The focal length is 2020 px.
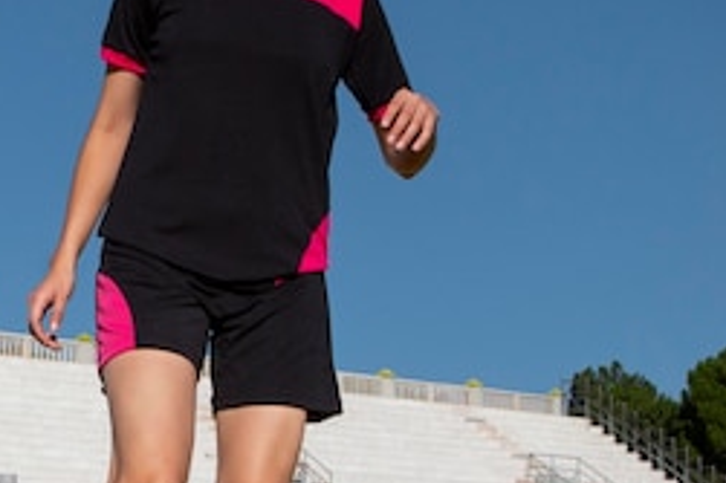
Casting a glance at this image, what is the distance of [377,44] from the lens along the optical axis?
5575 millimetres

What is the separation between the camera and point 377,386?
160 feet

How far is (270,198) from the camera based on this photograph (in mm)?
5092

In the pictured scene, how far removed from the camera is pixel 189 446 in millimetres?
4935

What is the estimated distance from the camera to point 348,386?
47.5 meters

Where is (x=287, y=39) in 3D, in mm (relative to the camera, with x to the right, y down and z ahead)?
(-194, -518, 5210)

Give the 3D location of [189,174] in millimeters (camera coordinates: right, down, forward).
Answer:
(-433, -167, 5043)

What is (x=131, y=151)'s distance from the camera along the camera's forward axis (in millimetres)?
5128

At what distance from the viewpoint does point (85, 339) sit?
151 feet

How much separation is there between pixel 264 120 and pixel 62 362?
1541 inches

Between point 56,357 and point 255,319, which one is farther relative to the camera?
point 56,357

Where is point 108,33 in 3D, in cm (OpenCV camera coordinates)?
(-66, -55, 527)

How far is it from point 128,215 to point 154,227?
9 cm

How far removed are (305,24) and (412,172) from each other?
0.53 m

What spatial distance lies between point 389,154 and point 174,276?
832mm

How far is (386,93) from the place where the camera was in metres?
5.59

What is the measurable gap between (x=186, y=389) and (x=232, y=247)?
371 millimetres

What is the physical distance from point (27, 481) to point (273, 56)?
30606 mm

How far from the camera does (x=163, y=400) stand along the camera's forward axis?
15.9 ft
